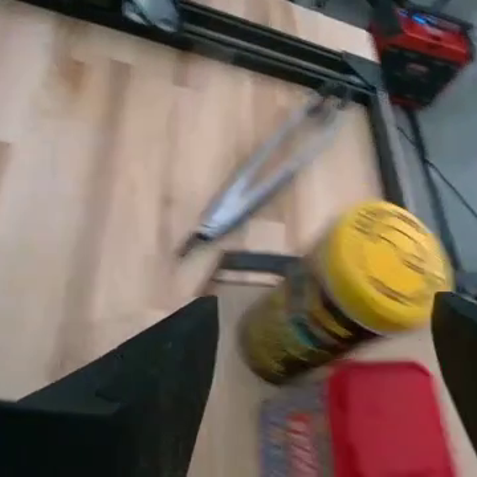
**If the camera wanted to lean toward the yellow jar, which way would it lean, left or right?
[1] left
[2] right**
2

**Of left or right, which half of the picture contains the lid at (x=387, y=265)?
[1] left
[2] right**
2

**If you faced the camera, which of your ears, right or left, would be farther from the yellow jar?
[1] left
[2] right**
2

